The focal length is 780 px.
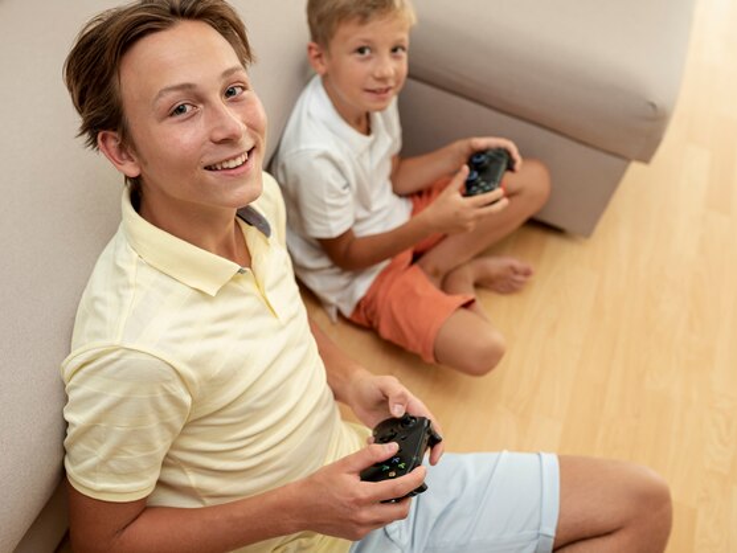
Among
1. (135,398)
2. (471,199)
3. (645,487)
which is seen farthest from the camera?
(471,199)

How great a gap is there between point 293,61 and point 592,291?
84cm

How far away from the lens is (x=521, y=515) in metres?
1.06

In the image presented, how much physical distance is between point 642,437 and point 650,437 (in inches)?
0.6

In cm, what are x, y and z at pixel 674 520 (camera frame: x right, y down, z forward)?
(55, 44, 140)

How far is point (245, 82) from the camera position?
873 mm

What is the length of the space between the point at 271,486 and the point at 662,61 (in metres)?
1.10

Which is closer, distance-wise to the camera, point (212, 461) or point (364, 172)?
point (212, 461)

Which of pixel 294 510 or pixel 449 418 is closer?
pixel 294 510

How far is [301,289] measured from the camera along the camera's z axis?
1637mm

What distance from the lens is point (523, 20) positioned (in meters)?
1.52

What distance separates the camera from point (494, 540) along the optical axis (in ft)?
3.42

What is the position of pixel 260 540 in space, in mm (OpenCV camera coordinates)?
(-126, 307, 909)

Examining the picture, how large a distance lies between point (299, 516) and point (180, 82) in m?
0.49

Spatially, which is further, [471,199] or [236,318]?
[471,199]

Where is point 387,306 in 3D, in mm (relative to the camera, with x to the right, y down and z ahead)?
(36, 57, 1505)

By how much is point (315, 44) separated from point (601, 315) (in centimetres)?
85

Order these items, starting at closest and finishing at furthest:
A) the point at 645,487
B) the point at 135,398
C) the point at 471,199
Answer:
1. the point at 135,398
2. the point at 645,487
3. the point at 471,199

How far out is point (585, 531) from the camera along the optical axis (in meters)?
1.08

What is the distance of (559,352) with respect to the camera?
5.31 feet

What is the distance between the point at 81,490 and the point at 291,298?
336mm

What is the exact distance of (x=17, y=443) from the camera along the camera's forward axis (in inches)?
32.3

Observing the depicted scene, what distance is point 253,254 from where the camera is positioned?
97 cm
